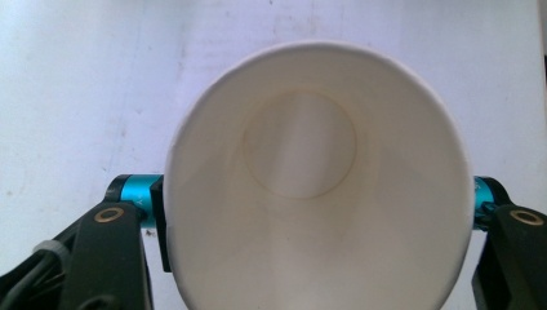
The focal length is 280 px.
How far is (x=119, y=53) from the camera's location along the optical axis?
220mm

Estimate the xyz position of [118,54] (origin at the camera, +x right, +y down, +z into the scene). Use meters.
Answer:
(-0.123, -0.079, 0.220)

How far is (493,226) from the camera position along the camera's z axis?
0.061 meters

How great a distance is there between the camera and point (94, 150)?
20.4cm

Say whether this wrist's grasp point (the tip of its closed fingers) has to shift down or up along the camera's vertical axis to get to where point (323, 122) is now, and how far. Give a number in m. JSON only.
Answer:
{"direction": "up", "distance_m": 0.021}

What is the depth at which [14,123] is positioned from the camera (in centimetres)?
21.3

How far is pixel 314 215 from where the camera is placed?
11.4cm

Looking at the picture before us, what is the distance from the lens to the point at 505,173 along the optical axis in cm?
18.4

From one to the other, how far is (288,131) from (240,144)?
0.067 feet

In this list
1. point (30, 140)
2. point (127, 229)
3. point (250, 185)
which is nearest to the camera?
point (127, 229)

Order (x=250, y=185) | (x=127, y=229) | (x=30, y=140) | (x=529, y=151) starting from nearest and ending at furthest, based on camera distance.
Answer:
(x=127, y=229) < (x=250, y=185) < (x=529, y=151) < (x=30, y=140)

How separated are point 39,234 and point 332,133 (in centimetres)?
21.4

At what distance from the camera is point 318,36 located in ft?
0.698

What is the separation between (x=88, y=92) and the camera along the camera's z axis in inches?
8.44

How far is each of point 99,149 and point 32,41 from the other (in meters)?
0.114

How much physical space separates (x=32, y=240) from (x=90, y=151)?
71 mm

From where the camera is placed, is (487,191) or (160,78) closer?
(487,191)

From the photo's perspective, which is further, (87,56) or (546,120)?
(87,56)

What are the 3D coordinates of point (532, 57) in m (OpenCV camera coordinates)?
(0.185, -0.070, 0.200)

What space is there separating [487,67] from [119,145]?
0.893ft

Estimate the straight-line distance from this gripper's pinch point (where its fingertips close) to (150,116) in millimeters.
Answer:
142

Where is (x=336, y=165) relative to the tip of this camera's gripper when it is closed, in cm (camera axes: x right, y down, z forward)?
(1.6, -0.3, 0.2)

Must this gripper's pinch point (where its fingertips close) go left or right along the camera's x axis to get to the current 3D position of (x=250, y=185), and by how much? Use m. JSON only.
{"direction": "left", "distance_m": 0.019}

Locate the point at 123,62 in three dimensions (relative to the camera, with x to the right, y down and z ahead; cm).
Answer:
(-11.8, -7.2, 21.8)

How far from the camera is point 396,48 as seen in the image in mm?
207

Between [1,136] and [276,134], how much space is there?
228mm

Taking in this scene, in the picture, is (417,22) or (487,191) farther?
(417,22)
